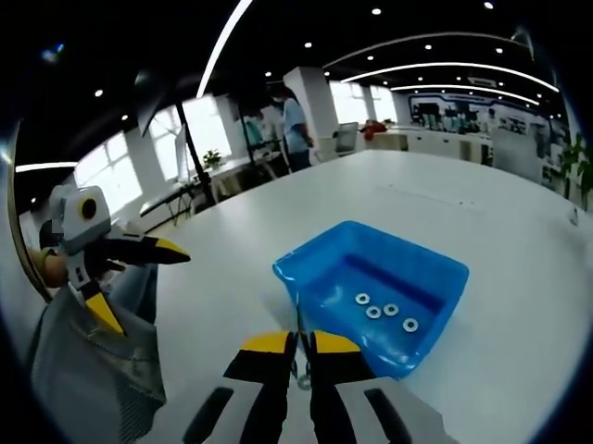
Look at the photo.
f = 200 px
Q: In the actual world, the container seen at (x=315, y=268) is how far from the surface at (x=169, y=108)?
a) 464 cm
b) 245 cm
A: a
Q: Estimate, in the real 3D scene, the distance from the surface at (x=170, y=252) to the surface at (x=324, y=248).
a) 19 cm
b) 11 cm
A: a
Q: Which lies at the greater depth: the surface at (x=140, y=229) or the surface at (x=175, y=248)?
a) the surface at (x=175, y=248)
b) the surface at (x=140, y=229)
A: b
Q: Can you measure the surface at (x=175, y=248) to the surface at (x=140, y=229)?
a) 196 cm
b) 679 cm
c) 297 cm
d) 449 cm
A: d
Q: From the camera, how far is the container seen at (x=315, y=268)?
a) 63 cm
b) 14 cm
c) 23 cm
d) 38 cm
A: c
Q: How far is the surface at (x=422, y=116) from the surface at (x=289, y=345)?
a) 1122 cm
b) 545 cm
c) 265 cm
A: b
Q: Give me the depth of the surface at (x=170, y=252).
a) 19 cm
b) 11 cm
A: a
